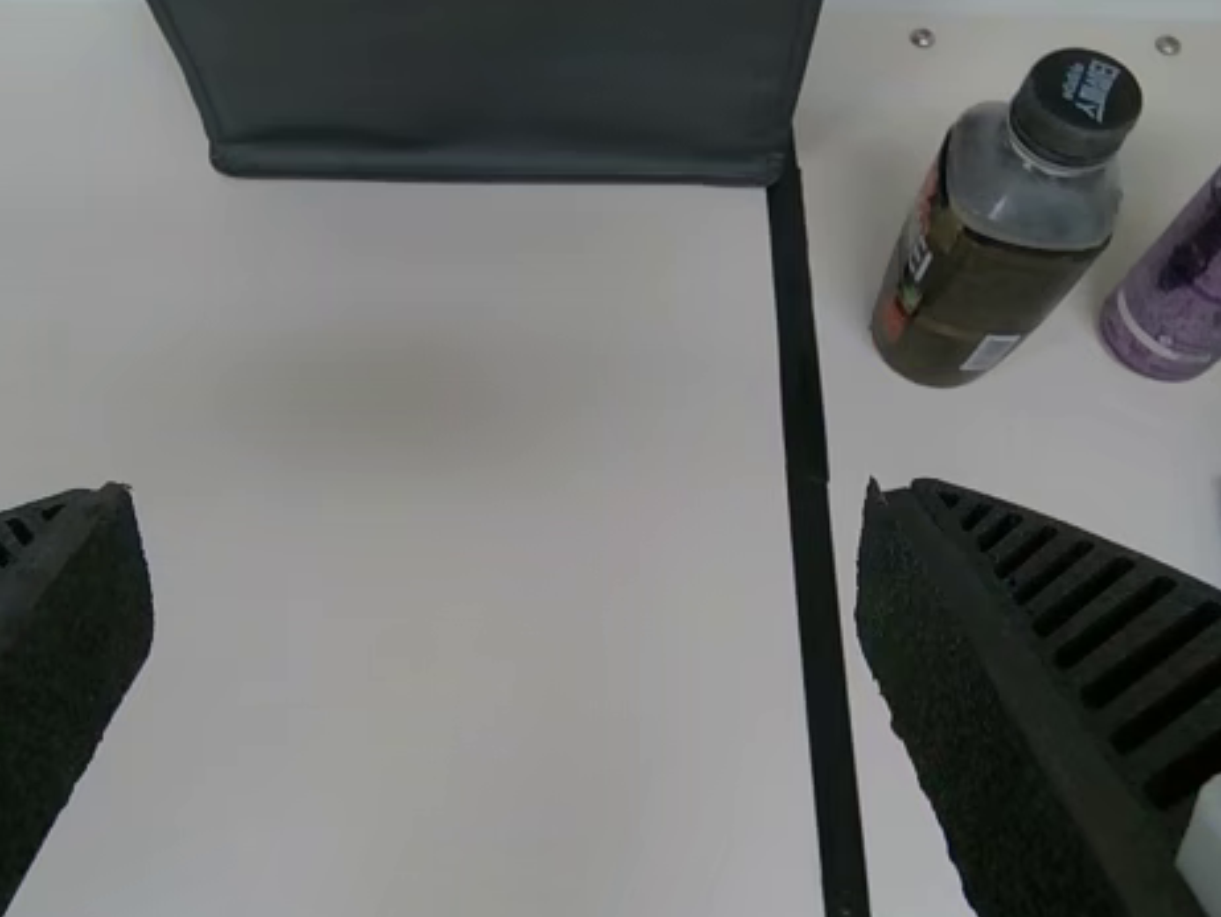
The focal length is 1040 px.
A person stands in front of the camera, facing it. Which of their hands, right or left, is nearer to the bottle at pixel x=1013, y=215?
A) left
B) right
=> A) left
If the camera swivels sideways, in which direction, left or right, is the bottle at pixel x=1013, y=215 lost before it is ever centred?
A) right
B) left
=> B) left
